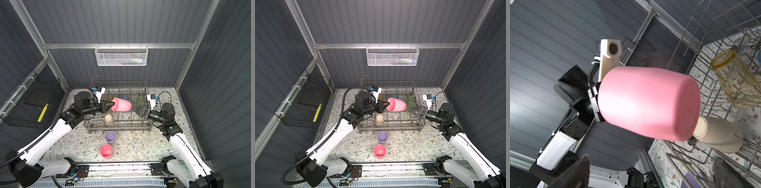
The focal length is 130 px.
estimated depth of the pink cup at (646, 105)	4.7 in
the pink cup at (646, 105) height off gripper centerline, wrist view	Up by 0.9 in
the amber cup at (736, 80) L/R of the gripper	Right
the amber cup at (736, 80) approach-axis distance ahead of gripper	9.0 in
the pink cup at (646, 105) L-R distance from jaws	Left by 0.2 in
